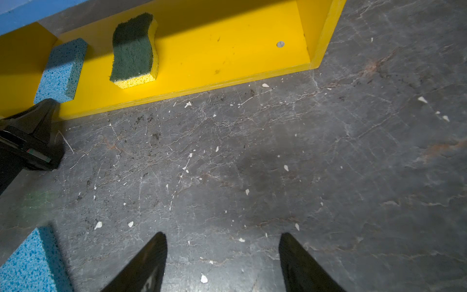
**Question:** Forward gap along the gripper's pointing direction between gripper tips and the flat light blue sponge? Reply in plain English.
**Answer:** About 10.6 inches, forward only.

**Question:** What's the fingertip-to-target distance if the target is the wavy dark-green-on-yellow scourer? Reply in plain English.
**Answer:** That's about 10.8 inches.

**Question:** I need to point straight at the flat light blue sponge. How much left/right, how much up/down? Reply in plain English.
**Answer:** Shift 11.4 inches to the left and 2.9 inches up.

